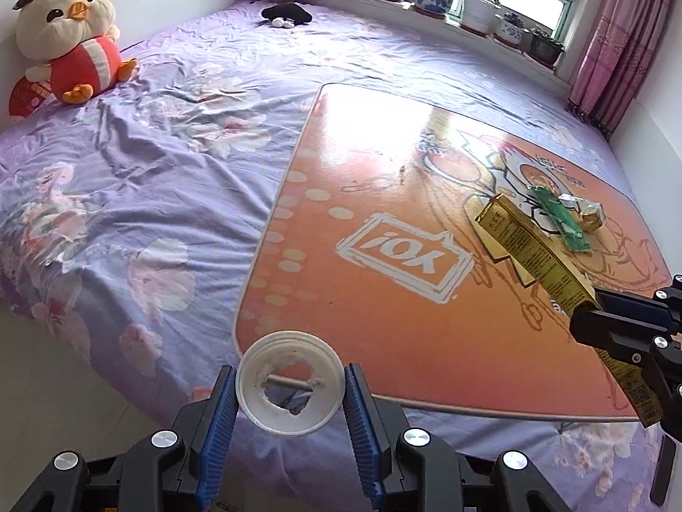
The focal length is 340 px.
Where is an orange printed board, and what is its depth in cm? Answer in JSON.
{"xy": [373, 257], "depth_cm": 21.7}
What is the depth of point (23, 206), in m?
0.511
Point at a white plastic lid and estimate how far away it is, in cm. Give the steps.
Pixel: (279, 349)
Endpoints: (290, 331), (290, 436)
Size in the image = 436 - 331 = 105 px
True size: about 4.1 cm
Distance = focal length * true size / size in the image = 340 * 4.1 / 105 = 13.3 cm
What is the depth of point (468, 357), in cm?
18.2
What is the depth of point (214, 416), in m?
0.090
